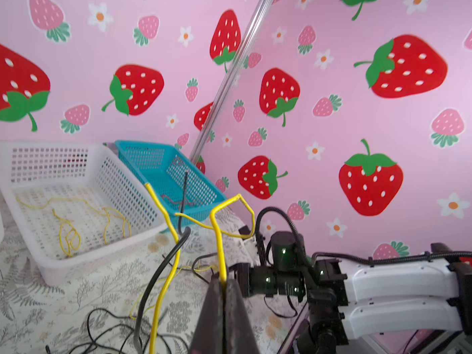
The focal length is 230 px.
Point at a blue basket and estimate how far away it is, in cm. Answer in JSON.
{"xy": [156, 163], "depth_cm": 89.0}
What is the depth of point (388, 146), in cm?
68.2
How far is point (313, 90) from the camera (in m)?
0.81
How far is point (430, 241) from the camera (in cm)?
63.2
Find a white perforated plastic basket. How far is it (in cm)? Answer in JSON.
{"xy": [40, 171], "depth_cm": 56.3}
